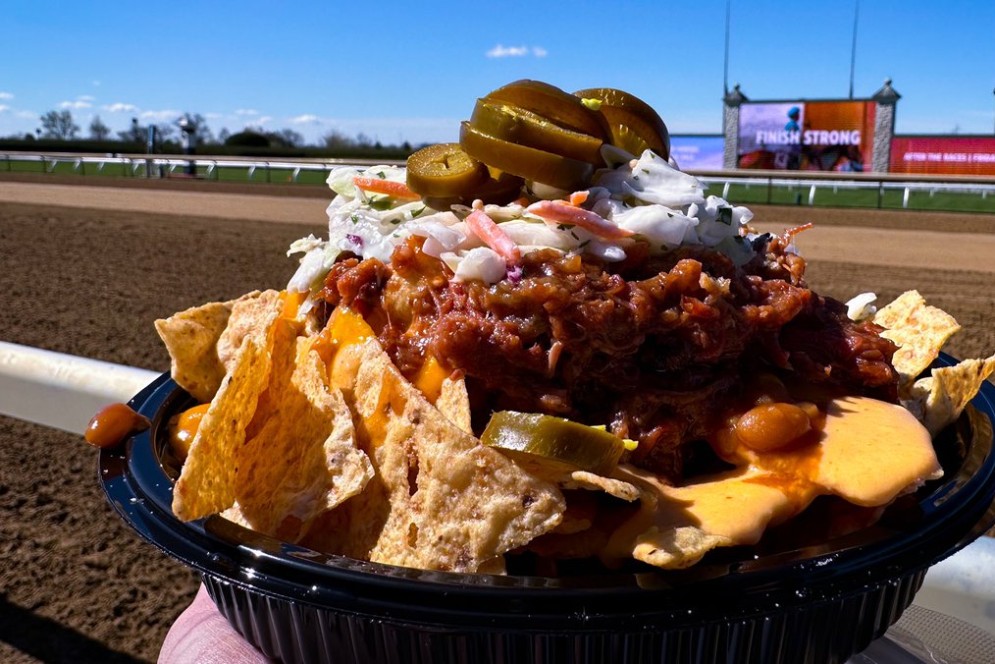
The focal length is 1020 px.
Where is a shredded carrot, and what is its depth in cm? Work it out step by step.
Location: (578, 218)
Opposite edges: (532, 204), (631, 235)
Size in pixels = sqrt((631 - 532)^2 + (235 - 204)^2) = 104 px
Physical size ≈ 2.4 cm
Depth = focal length * physical size / size in pixels = 1020 * 2.4 / 104 = 23.5 cm
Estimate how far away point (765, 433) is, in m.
0.209
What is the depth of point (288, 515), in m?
0.207
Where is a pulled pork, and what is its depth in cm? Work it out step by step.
Location: (619, 336)
Opposite edges: (318, 294), (888, 359)
Size in pixels = sqrt((888 - 318)^2 + (359 - 294)^2) = 574 px
Physical size ≈ 12.5 cm
Depth = focal length * physical size / size in pixels = 1020 * 12.5 / 574 = 22.2 cm
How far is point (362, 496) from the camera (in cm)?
20.9
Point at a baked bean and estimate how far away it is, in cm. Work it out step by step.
Location: (771, 426)
Opposite edges: (736, 433), (808, 418)
Size in pixels = sqrt((808 - 736)^2 + (433 - 418)^2) = 74 px
Physical size ≈ 1.5 cm
Depth = focal length * physical size / size in pixels = 1020 * 1.5 / 74 = 20.7 cm
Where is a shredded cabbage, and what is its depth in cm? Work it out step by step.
Location: (448, 235)
Opposite edges: (293, 246), (749, 210)
Size in pixels = sqrt((749 - 293)^2 + (246 - 210)^2) = 457 px
Physical size ≈ 11.2 cm
Depth = focal length * physical size / size in pixels = 1020 * 11.2 / 457 = 25.0 cm
